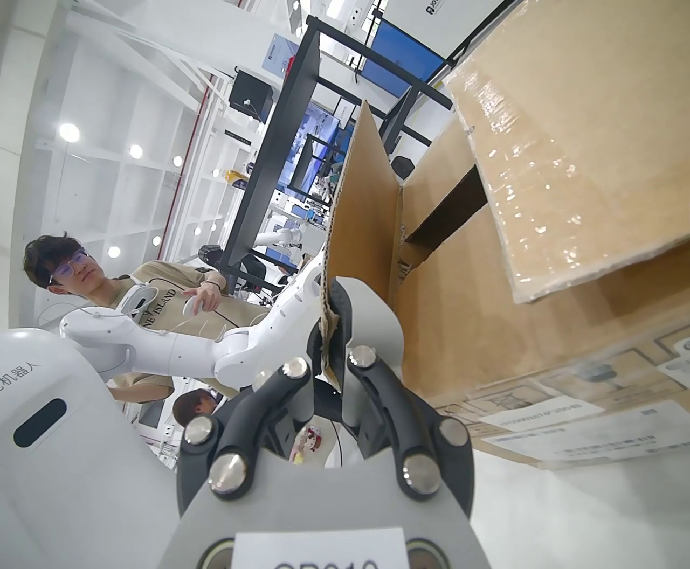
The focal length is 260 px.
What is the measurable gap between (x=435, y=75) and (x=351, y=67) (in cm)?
118.8

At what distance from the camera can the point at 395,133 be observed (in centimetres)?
80.5

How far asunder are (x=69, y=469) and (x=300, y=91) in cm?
105.7

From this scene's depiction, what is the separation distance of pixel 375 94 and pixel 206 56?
2451mm

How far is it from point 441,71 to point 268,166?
3.635m

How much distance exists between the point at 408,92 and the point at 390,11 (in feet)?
10.294

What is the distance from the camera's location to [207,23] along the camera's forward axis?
328.4 cm

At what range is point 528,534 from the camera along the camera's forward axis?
20.4 centimetres

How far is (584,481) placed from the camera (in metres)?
0.184

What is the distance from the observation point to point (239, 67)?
3.535 meters

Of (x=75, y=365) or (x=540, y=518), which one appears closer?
(x=540, y=518)

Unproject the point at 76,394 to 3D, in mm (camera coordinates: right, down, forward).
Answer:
(-332, 139, 327)

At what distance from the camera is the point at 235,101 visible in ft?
12.656

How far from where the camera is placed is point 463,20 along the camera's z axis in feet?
7.839

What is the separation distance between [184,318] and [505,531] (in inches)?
37.30

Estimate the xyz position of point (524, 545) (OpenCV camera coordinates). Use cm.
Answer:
(16.3, 21.8, 20.3)

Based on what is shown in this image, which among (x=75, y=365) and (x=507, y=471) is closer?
(x=507, y=471)

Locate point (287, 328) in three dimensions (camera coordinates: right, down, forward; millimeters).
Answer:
(-98, 91, 547)

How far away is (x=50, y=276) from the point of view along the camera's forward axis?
81.2 centimetres

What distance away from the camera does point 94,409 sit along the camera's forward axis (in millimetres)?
342
